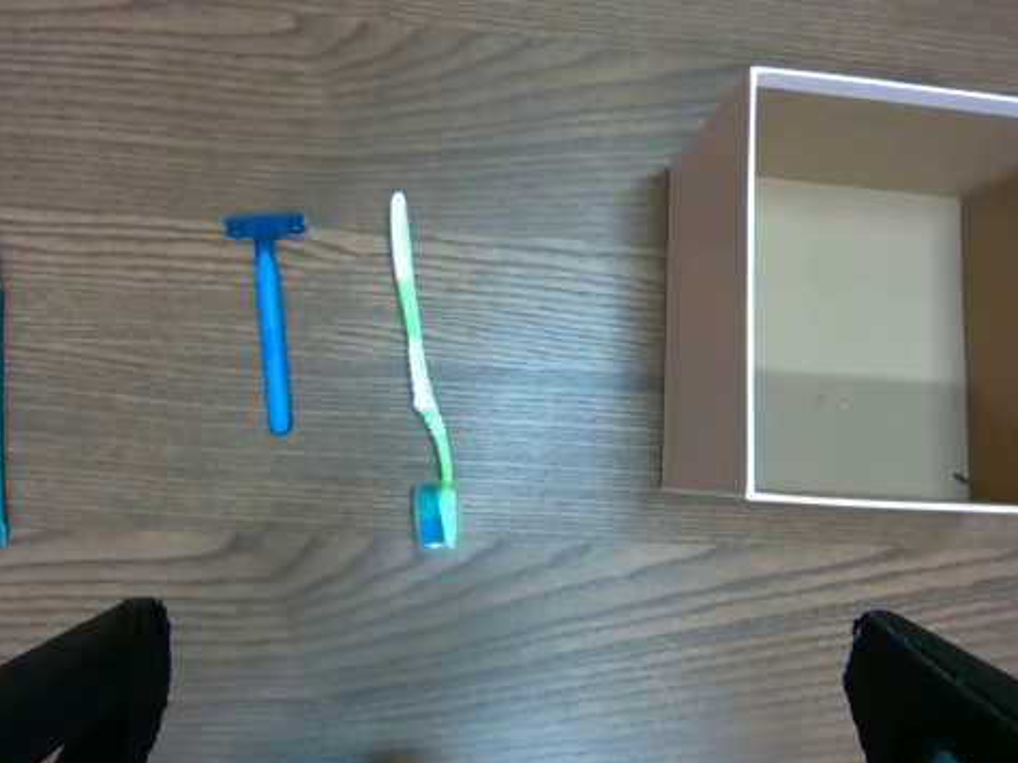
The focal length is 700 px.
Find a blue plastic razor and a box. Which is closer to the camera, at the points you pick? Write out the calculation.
Blue plastic razor: pixel (264, 228), depth ~ 35.9 cm
Box: pixel (907, 373), depth ~ 40.4 cm
Comparison: 35.9 < 40.4
Closer: blue plastic razor
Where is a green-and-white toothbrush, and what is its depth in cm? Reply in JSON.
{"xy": [436, 494], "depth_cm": 35.3}
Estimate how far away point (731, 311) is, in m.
0.300
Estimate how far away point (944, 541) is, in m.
0.395
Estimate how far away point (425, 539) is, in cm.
35.0
